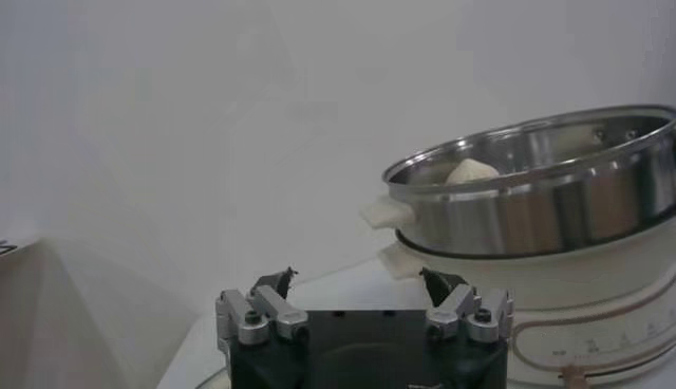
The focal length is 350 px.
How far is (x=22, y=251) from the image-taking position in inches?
25.29

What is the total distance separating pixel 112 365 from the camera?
71.4cm

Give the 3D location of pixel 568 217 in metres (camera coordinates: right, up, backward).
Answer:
(0.175, -0.016, -0.264)

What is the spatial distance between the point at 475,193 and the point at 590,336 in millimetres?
145

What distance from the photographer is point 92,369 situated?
710 mm

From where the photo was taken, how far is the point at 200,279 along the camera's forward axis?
2.313 ft

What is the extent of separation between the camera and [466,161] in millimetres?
470

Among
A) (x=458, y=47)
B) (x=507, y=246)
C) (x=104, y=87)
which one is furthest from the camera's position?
(x=458, y=47)

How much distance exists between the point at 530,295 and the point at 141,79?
68.1cm

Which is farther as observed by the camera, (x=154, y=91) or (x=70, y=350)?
(x=70, y=350)

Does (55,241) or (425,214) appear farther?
(55,241)

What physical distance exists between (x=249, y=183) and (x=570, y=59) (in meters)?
0.72

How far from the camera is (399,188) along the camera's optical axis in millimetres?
347

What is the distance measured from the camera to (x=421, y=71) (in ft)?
2.26

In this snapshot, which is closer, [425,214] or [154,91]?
[425,214]

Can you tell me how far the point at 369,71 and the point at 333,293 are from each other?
1.414 feet

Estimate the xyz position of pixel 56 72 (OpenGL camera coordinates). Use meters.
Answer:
(-0.494, 0.215, -0.599)

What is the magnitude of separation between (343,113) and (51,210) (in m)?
0.58

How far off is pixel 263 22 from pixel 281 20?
0.03 meters

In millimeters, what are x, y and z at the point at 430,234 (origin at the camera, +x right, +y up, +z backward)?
(85, -36, -328)

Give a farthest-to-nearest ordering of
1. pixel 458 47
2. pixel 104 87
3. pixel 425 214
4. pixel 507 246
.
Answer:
pixel 458 47 > pixel 104 87 > pixel 425 214 > pixel 507 246

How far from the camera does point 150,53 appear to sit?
615 mm

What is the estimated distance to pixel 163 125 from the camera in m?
0.64
